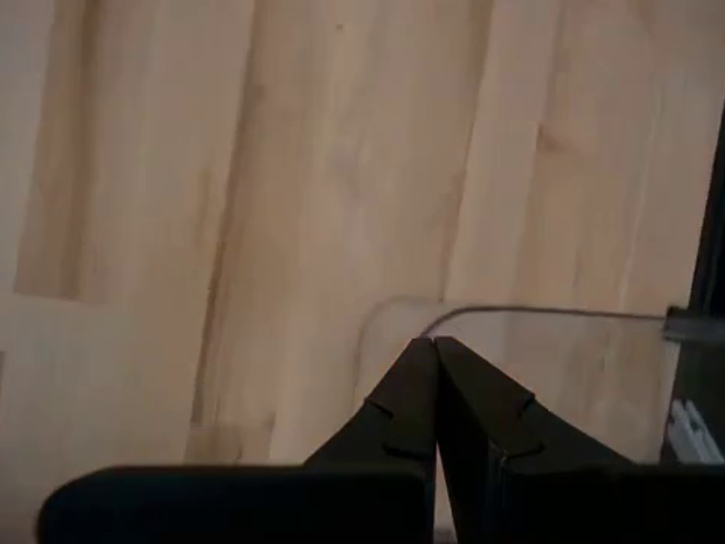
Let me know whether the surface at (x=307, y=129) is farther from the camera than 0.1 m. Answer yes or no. yes
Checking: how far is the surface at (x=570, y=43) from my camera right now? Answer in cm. 32.1 cm
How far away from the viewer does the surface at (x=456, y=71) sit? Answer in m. 0.303 m
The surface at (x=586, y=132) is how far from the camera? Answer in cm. 33.0 cm
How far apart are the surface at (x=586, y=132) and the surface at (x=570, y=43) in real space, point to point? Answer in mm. 60 mm
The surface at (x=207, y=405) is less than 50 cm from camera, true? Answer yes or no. yes
